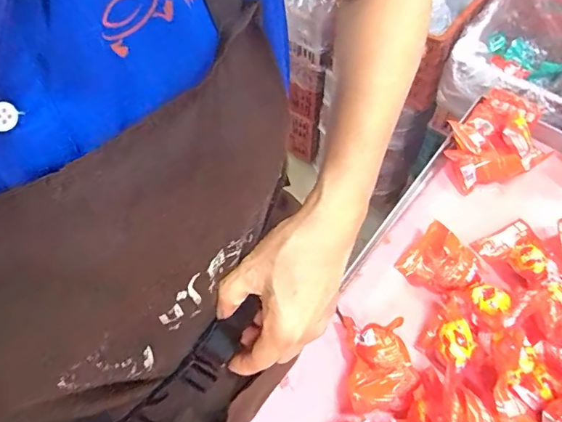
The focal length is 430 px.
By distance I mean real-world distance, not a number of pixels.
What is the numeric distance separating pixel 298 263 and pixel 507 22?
1.328m

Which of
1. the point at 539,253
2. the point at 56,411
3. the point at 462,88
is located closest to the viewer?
the point at 56,411

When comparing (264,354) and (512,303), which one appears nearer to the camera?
(264,354)

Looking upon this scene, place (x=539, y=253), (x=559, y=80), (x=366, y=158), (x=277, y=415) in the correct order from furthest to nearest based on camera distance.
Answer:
(x=559, y=80) > (x=539, y=253) > (x=277, y=415) > (x=366, y=158)

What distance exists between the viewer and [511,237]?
67.5cm

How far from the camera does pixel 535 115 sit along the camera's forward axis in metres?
0.804

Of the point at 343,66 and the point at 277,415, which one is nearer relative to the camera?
the point at 343,66

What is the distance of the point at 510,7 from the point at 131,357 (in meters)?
1.425

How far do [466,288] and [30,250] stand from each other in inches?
22.64

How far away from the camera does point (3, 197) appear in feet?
0.529

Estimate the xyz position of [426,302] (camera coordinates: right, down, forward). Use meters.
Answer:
(0.215, 0.131, 0.646)

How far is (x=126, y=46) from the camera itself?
16.9 cm

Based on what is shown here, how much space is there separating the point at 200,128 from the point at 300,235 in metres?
0.131

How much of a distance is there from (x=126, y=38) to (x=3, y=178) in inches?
2.67

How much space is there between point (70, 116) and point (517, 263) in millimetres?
656

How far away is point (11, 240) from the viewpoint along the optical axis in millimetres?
171

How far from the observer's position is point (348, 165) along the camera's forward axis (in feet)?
0.992

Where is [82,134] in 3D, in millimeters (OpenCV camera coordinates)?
(-77, -31, 171)

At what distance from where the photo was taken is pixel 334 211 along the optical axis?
1.021ft

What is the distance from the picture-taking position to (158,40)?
176 mm

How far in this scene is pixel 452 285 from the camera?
62.9 centimetres

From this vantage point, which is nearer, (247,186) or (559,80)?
(247,186)

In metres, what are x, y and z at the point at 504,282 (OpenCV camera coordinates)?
(0.331, 0.103, 0.641)
